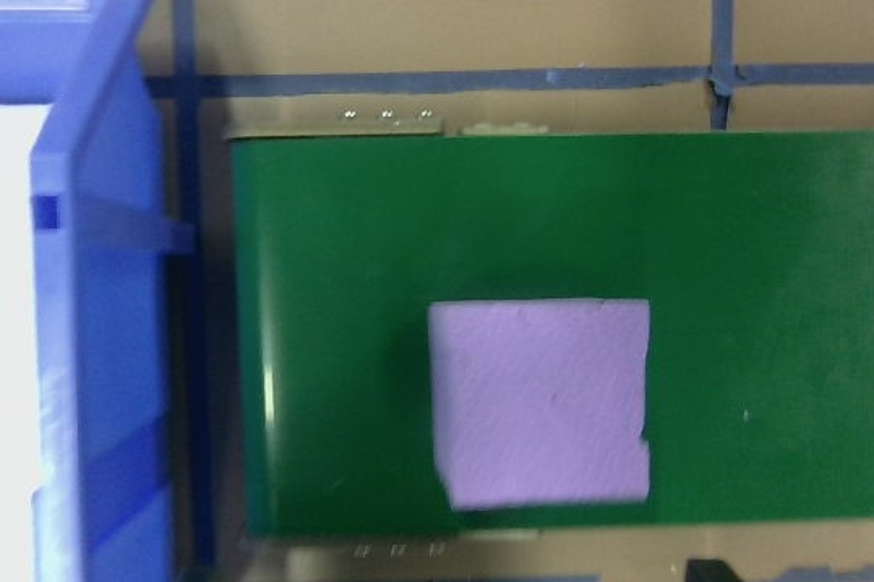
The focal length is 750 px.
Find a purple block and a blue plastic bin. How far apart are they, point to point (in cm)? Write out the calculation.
Purple block: pixel (539, 380), depth ≈ 27.9 cm
Blue plastic bin: pixel (26, 31), depth ≈ 31.8 cm
Difference across the image ≈ 25.4 cm
Depth difference = 31.8 − 27.9 = 3.9 cm
Distance = √(difference across the image² + depth difference²) = √(25.4² + 3.9²) = 25.7 cm
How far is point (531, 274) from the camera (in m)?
0.293
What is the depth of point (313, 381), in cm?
29.2
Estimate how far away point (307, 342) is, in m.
0.292
